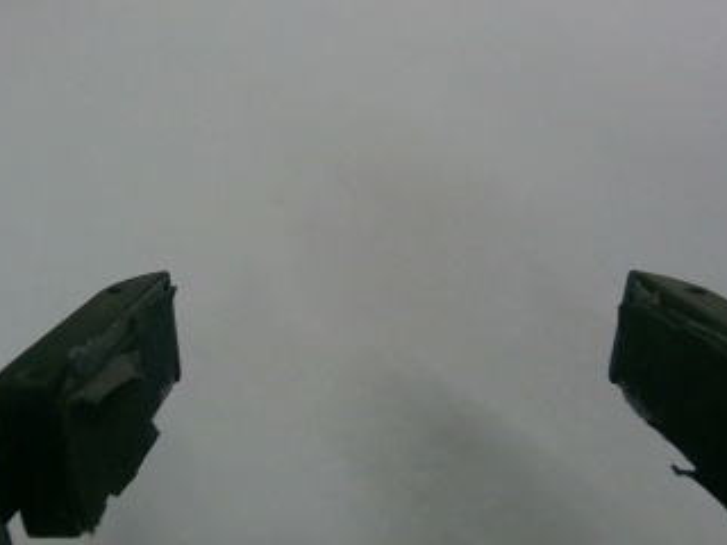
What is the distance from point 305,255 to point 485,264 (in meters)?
0.059

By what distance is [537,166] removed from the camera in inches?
7.32

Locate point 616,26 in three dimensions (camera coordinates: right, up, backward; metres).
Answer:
(0.119, 0.116, -0.235)

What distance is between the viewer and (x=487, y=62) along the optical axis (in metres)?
0.219

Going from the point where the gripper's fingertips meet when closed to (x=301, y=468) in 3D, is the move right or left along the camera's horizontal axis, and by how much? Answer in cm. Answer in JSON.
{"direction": "left", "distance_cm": 2.1}

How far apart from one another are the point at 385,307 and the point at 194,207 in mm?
78

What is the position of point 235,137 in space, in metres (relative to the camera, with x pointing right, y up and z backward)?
(-0.051, 0.054, -0.194)

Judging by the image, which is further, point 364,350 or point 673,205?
point 673,205

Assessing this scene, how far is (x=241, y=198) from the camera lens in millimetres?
177

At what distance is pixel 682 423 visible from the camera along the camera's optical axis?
77mm

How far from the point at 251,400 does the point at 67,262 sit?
83mm

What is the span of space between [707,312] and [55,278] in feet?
0.574

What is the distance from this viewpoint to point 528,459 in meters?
0.131

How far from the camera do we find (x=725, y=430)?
7.0cm

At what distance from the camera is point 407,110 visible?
0.664 feet

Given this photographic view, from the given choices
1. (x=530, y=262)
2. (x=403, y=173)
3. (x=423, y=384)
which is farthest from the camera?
(x=403, y=173)

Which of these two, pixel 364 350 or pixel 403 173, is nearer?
pixel 364 350

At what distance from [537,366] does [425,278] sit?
1.67 inches

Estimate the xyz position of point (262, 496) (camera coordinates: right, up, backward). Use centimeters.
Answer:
(-2.6, -5.7, -12.5)

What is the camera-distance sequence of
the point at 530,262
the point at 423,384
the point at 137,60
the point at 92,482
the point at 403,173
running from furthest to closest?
the point at 137,60, the point at 403,173, the point at 530,262, the point at 423,384, the point at 92,482

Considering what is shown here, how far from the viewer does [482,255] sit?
16.5cm

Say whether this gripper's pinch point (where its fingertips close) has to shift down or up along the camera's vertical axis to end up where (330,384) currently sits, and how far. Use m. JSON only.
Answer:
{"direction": "down", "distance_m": 0.026}

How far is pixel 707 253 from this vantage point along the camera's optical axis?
166mm

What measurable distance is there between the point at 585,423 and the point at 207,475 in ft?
0.334

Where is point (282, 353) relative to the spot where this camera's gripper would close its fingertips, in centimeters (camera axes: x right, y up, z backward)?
(-2.9, -1.7, -3.3)

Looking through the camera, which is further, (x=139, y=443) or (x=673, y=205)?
(x=673, y=205)

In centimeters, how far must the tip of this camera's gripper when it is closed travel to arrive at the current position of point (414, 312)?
4.3
